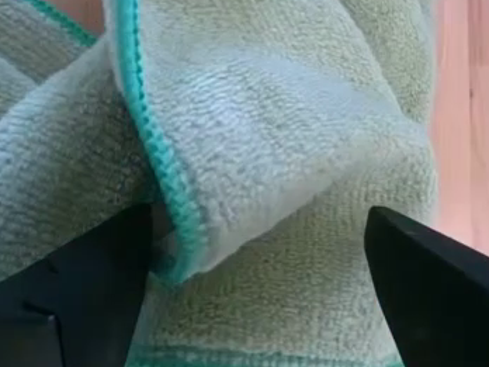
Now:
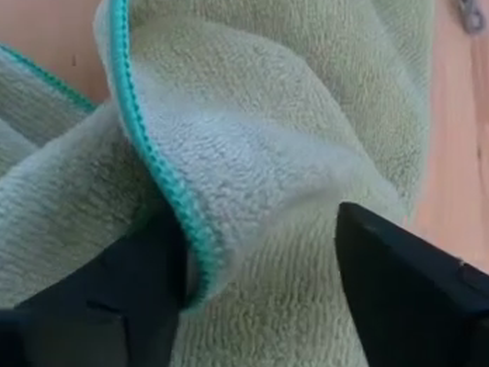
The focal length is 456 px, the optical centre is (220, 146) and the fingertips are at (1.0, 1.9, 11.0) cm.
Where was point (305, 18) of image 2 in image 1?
out of view
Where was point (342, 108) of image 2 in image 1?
[366, 39]
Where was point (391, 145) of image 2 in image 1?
[398, 84]
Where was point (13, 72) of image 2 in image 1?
out of view
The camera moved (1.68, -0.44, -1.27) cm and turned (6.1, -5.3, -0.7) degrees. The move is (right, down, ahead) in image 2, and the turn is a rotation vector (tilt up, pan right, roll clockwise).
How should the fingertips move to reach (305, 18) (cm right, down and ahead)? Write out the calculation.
In image 1: out of view, so can't triangulate
Depth by eye: about 14.4 cm
Right of the camera = (x - centre x) * depth / focal length = (305 - 220) * 14.4 / 456 = 2.7 cm
Down from the camera = (y - centre y) * depth / focal length = (18 - 146) * 14.4 / 456 = -4.0 cm
Offset = (right, down, depth) - fingertips = (2.7, -4.0, 14.4) - (1.0, 1.9, 11.0) = (1.7, -5.9, 3.4) cm
Between the fingers? no
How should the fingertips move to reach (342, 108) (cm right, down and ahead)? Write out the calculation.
In image 1: (366, 39)
Lens distortion: small
Corrected for the turn = (366, 39) rotated by (-6.1, 5.3, 0.7) degrees = (412, 88)
Shift in x = 412 - 342 = 70 px
Pixels from centre = 412 - 220 = 192 px
Depth = (focal length * move right - pixels from centre * move ahead) / shift = (456 * 1.68 - 192 * (-1.27)) / 70 = (766.08 - (-243.84)) / 70 = 1009.92 / 70 = 14.4 cm
Right of the camera = (x - centre x) * depth / focal length = (342 - 220) * 14.4 / 456 = 3.9 cm
Down from the camera = (y - centre y) * depth / focal length = (108 - 146) * 14.4 / 456 = -1.2 cm
Offset = (right, down, depth) - fingertips = (3.9, -1.2, 14.4) - (1.0, 1.9, 11.0) = (2.9, -3.1, 3.4) cm
Between the fingers? no
